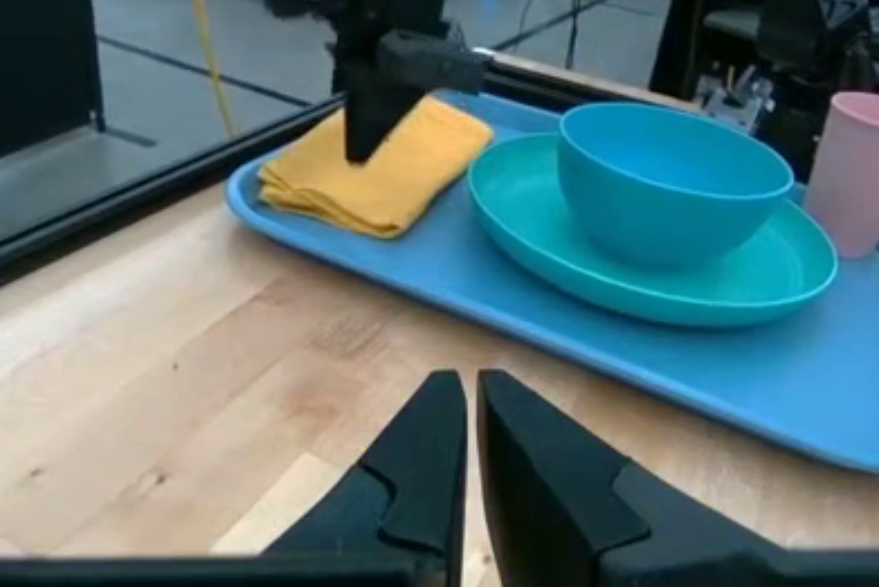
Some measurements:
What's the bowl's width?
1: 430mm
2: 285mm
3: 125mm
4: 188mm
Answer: 3
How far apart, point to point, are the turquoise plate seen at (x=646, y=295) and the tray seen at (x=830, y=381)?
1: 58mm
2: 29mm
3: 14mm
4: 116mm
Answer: 4
